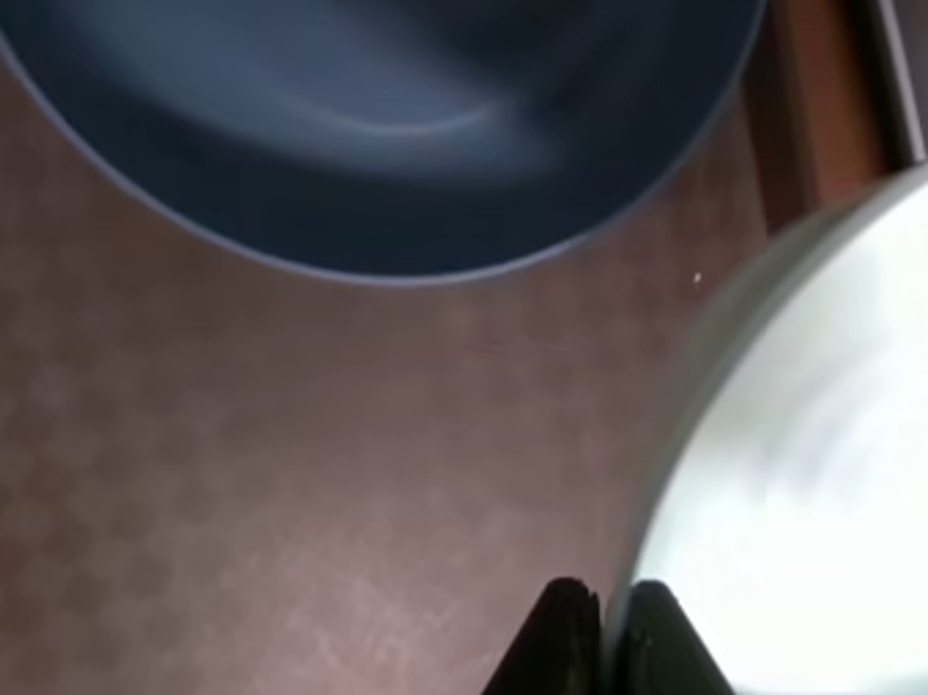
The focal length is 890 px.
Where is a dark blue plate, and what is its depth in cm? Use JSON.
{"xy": [376, 25], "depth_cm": 26.4}
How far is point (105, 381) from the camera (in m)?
0.255
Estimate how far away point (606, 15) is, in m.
0.278
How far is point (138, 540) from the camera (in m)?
0.262
